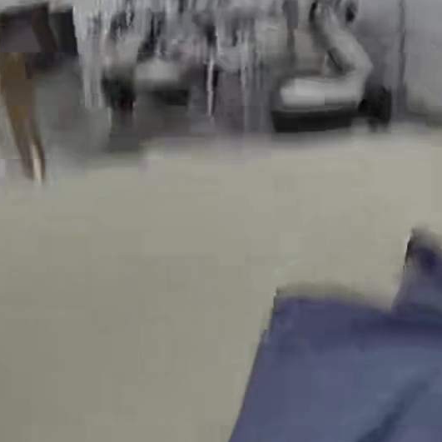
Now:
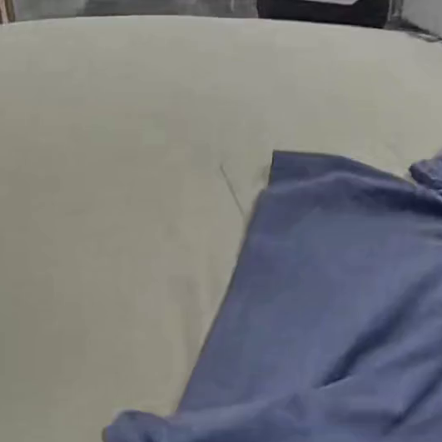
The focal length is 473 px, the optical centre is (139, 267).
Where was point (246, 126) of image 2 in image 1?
[251, 267]
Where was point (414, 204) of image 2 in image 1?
[400, 325]
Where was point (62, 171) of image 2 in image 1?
[98, 328]
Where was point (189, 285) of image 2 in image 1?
[204, 418]
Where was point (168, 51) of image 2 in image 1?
[183, 196]
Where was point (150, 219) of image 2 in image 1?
[172, 365]
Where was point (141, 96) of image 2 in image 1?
[161, 248]
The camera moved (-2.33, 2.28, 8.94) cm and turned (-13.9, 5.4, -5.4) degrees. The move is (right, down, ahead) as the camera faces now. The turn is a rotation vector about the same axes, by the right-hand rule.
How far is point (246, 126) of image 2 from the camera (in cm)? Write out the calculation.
In image 1: (251, 267)
Lens distortion: too large to triangulate
Depth: about 49.2 cm
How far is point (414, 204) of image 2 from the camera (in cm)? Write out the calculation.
In image 1: (400, 325)
Lens distortion: too large to triangulate
Depth: about 35.9 cm
